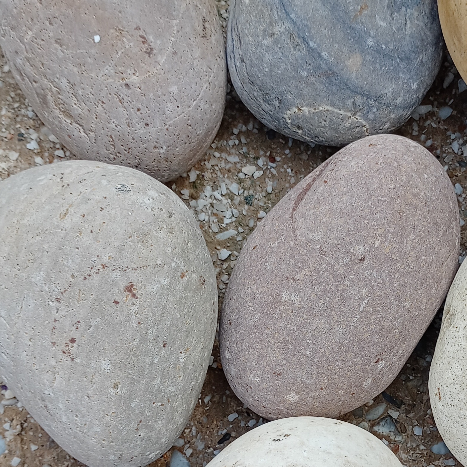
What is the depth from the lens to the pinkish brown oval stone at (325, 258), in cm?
37.8
